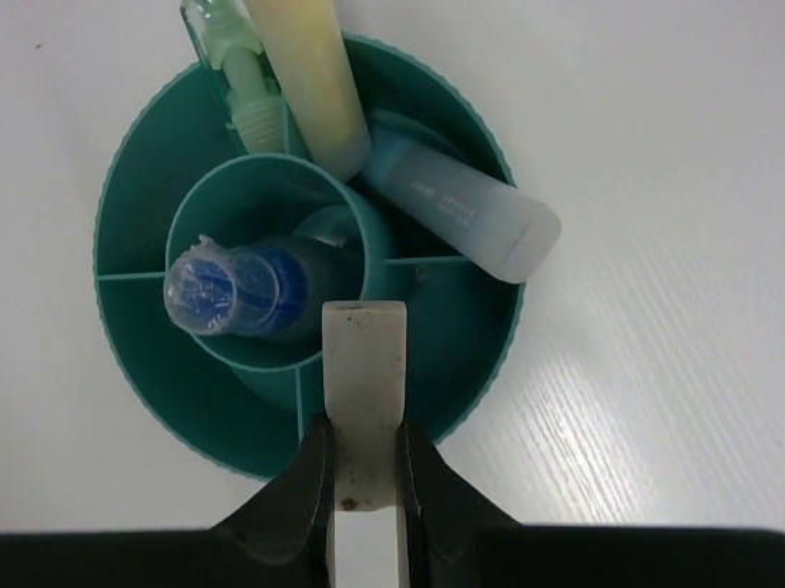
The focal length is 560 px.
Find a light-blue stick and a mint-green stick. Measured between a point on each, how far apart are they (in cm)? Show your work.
Light-blue stick: at (463, 204), depth: about 16.4 cm
Mint-green stick: at (231, 56), depth: about 16.7 cm
Offset across the image: about 8.3 cm
Depth offset = 16.7 - 16.4 = 0.3 cm
Straight-line distance = sqrt(offset across the image^2 + depth offset^2) = sqrt(8.3^2 + 0.3^2) = 8.3 cm
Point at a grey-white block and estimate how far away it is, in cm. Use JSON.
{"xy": [366, 368], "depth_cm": 13.2}
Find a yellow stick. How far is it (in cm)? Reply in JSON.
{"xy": [315, 83], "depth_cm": 16.7}
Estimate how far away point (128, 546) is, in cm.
3.3
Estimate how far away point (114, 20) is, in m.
0.28
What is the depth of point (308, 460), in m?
0.11
